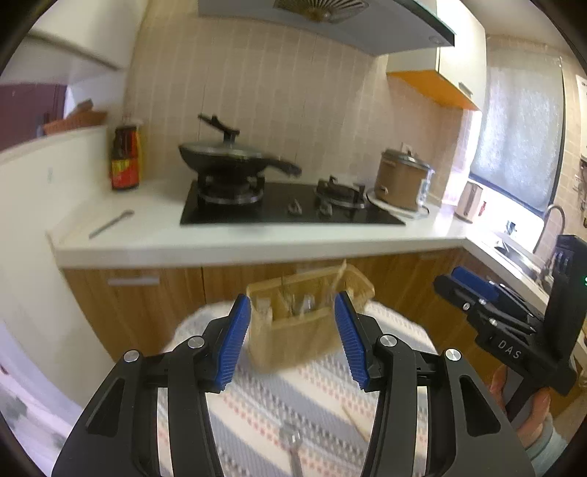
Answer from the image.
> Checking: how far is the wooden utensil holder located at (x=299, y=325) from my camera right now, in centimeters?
About 27.5cm.
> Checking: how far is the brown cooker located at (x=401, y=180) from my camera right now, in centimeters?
About 88.5cm.
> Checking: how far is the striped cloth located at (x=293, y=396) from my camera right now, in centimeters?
About 29.7cm.
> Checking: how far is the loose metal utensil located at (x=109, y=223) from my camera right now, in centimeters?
About 43.8cm.
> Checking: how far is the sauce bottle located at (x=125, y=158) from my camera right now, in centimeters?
About 58.8cm.
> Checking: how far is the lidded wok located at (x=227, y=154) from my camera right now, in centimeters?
About 53.2cm.
